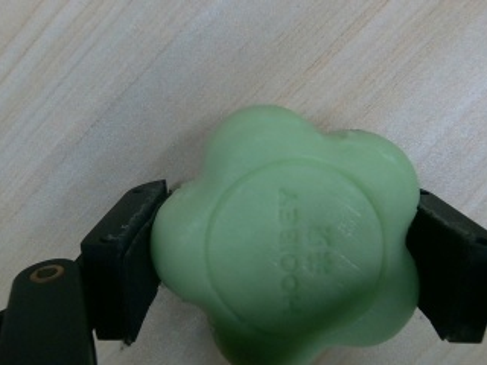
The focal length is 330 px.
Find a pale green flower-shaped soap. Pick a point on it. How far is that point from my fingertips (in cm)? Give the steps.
Where the fingertips would meet: pixel (276, 201), depth ~ 11.2 cm
Pale green flower-shaped soap: pixel (279, 231), depth ~ 6.9 cm
Ahead = object depth - fingertip depth = 6.9 - 11.2 = -4.3 cm
Right of the fingertips ~ -0.4 cm
Down from the fingertips ~ 0.4 cm
Total distance = sqrt(ahead**2 + right**2 + down**2) = sqrt((-4.3)**2 + (-0.4)**2 + 0.4**2) = 4.3 cm
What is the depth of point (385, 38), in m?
0.102
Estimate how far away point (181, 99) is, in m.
0.104
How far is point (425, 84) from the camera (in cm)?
10.2
